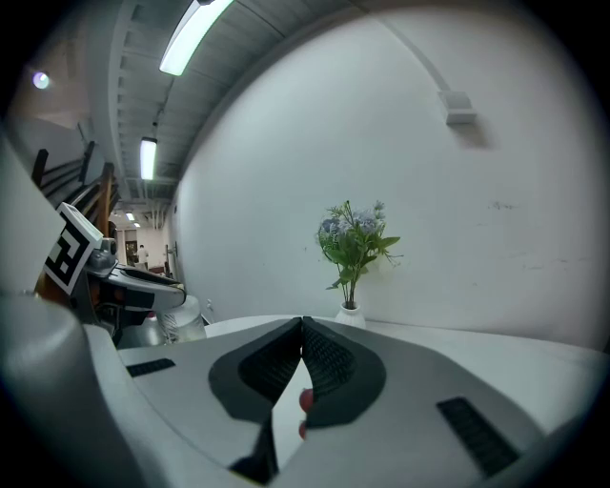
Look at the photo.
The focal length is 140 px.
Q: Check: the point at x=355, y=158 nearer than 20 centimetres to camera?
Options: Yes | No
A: No
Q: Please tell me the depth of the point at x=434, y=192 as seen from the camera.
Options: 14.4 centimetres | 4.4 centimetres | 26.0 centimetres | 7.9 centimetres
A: 26.0 centimetres
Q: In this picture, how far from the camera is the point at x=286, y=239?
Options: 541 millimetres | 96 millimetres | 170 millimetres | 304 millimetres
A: 541 millimetres
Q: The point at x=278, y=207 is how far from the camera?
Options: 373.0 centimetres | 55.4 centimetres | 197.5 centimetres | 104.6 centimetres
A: 55.4 centimetres
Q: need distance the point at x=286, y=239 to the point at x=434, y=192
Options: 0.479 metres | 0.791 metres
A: 0.479 metres
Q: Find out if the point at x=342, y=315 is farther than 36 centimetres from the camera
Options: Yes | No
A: No
